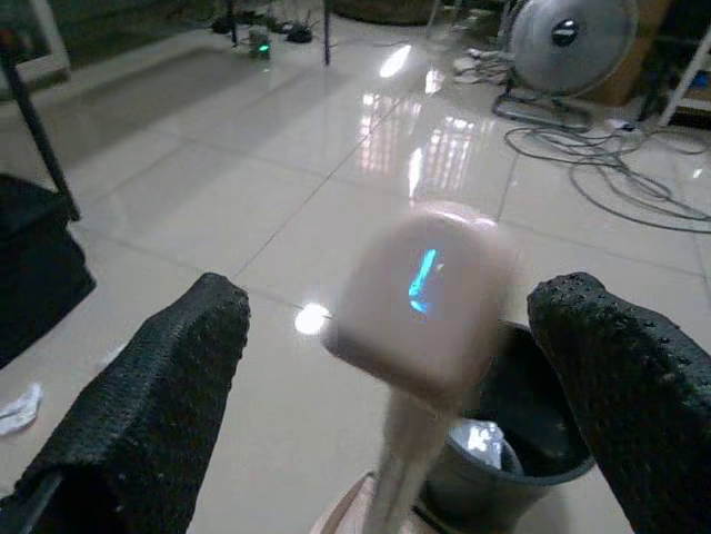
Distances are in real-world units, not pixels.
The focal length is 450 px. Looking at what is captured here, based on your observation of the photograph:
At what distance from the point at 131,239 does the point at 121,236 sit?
0.035 m

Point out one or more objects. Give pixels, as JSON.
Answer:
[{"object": "pale knob", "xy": [422, 295]}]

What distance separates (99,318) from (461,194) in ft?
3.289

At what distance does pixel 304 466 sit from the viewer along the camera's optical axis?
0.741 m

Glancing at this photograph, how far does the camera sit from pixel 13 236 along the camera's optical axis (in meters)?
0.838

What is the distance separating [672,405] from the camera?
2.46 inches

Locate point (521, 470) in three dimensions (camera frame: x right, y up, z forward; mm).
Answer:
(263, -324, 710)

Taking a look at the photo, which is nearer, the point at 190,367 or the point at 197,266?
the point at 190,367

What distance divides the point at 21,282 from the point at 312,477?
0.680 meters

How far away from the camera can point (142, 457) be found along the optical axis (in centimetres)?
6.1

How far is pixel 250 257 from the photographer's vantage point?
43.52 inches

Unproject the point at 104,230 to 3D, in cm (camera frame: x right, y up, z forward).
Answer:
(-65.9, 9.1, 117.2)

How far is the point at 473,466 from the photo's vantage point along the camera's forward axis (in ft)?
1.721

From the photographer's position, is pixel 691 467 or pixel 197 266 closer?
pixel 691 467

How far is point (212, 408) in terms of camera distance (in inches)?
3.17

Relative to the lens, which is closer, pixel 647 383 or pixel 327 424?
pixel 647 383

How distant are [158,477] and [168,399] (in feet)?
0.035

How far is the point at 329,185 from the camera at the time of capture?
1.356m
